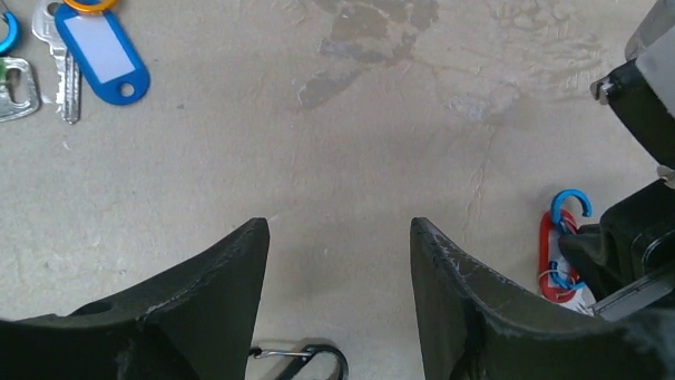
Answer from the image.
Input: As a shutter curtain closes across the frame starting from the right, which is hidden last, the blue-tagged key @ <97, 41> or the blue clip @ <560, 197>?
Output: The blue-tagged key.
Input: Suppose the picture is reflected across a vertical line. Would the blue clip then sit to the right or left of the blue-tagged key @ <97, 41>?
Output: Left.
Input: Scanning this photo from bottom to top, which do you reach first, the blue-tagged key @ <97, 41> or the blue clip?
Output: The blue clip.
